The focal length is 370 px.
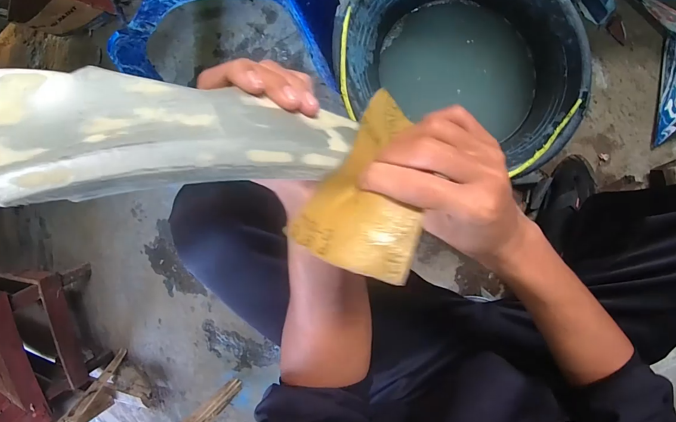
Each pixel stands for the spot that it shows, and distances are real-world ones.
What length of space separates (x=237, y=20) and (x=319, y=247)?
28.24 inches

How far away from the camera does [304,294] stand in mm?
278

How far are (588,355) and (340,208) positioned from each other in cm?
25.6

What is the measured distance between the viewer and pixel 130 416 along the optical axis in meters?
1.036

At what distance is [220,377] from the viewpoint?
2.874ft

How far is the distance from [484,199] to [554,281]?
11.7 centimetres

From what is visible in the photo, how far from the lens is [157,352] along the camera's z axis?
92.4cm

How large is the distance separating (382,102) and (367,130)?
31mm

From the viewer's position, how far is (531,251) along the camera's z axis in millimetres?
249

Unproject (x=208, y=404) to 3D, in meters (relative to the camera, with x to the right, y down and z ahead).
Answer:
(-0.317, 0.479, 0.774)

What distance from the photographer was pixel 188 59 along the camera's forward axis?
765 millimetres

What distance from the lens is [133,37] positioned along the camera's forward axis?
0.498m

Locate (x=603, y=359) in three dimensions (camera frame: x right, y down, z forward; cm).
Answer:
(24.2, 13.7, 24.9)

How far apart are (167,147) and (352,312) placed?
0.199 metres

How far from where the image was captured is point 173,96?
6.38 inches

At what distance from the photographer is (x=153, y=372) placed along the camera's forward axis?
93.9 cm

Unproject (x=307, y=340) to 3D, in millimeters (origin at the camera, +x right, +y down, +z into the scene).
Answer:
(-25, 110, 299)
